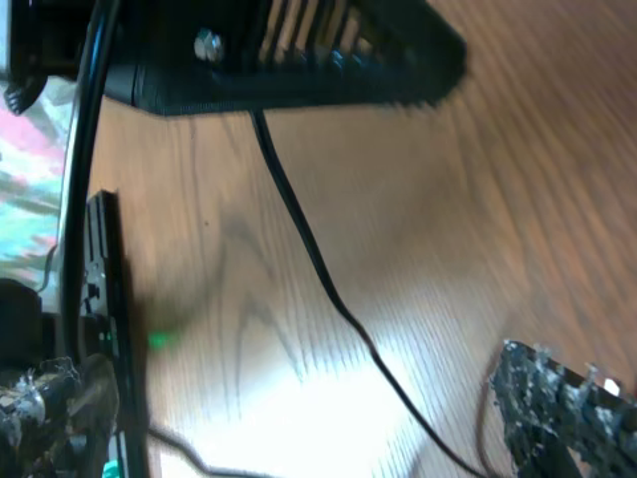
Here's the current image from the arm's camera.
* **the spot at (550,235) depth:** 29 cm
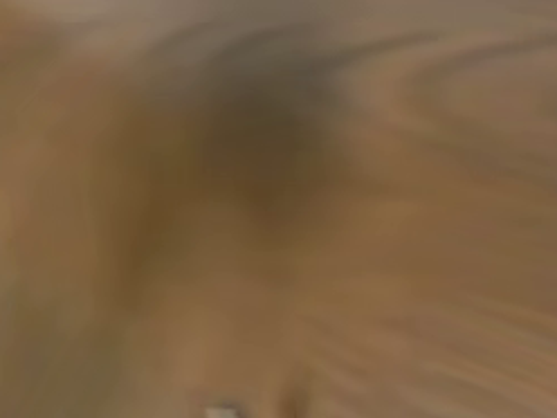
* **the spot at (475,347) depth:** 40 cm
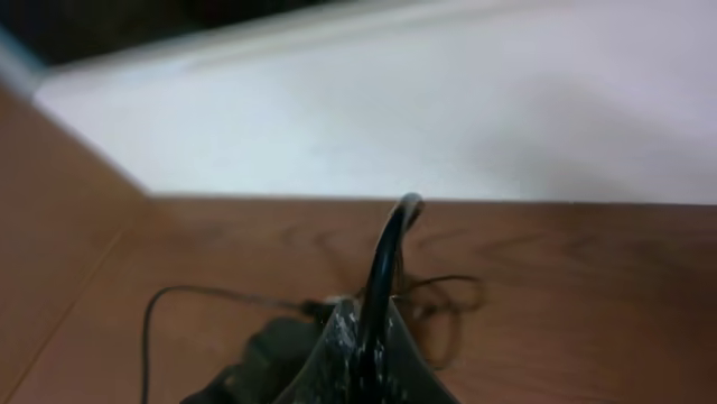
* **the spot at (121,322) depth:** 78 cm
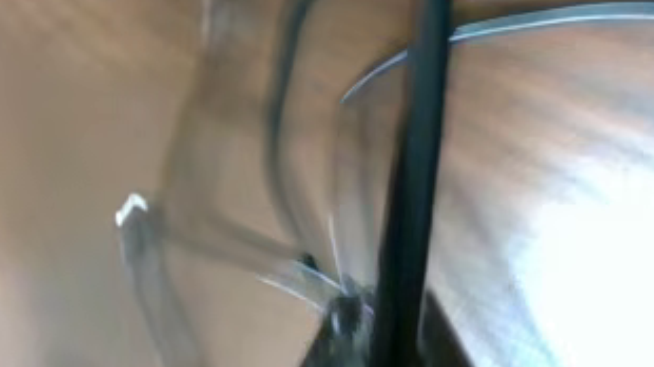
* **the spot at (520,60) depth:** 17 cm
